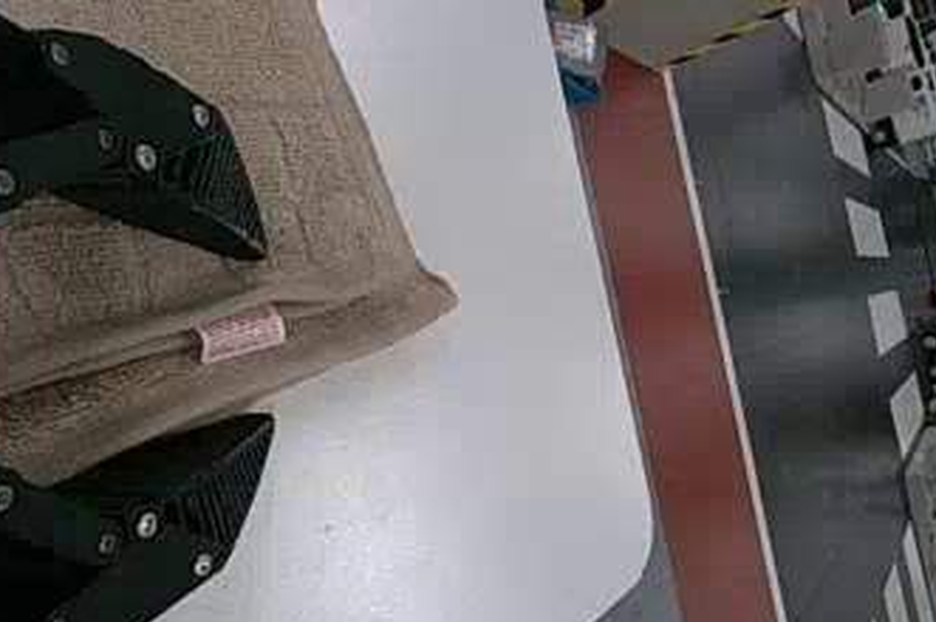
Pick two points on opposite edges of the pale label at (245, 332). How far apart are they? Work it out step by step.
Actual size ≈ 2.7 cm
Edges: (202, 345), (284, 322)
Size in the image = √((284 - 202)² + (345 - 322)²) = 85 px
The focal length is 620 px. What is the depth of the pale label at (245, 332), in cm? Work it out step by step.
Distance from the camera = focal length · actual size / size in the image = 620 · 2.7 / 85 = 19.7 cm
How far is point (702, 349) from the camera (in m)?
2.645
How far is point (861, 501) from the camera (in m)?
4.109
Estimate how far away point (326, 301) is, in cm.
22.0
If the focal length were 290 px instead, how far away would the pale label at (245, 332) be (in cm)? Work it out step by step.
Distance from the camera = focal length · actual size / size in the image = 290 · 2.7 / 85 = 9.2 cm
